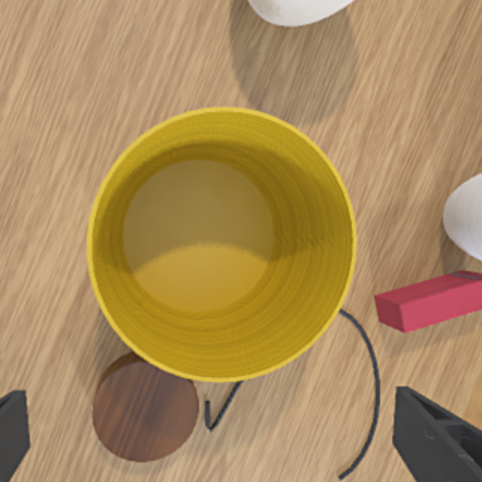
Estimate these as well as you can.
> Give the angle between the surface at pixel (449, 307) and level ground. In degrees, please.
0
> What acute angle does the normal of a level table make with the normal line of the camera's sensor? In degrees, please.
15
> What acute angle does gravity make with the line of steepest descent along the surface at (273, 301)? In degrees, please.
12
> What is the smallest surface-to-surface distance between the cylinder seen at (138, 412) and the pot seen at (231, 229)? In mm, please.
21
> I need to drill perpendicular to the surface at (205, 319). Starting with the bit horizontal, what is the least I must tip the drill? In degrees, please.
16
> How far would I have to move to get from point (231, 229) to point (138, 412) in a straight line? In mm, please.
120
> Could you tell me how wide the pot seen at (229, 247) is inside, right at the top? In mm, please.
117
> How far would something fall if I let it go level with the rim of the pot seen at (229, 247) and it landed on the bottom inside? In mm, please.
80
